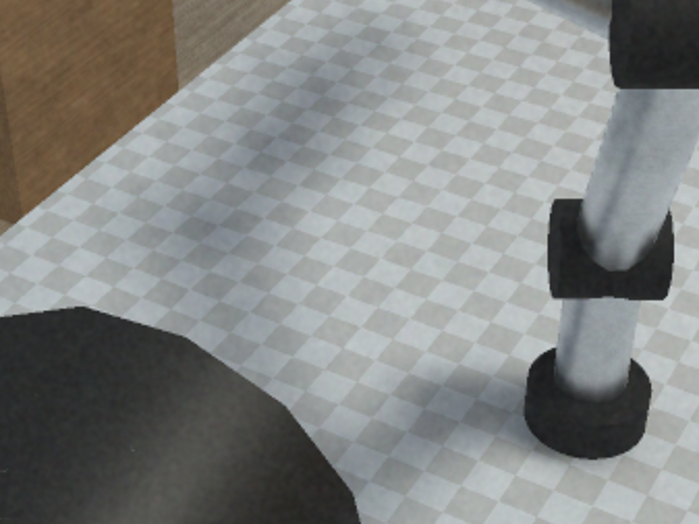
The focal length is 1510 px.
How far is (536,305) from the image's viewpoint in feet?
3.32

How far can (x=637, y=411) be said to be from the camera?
887mm

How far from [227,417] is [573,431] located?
24.14 inches

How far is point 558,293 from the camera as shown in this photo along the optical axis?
2.731 feet

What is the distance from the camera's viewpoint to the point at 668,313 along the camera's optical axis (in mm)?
1007

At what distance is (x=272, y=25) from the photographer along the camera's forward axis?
1.31 m

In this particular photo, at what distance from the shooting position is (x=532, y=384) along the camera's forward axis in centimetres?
90.3

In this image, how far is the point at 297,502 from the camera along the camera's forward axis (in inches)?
11.69

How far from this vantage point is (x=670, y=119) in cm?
67.6

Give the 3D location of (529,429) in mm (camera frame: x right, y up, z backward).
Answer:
(107, -100, -913)

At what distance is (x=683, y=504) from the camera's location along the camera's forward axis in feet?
2.87

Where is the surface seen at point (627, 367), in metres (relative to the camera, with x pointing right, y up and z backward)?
(0.160, -0.061, -0.886)

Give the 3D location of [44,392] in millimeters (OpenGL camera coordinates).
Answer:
(-59, -25, -289)
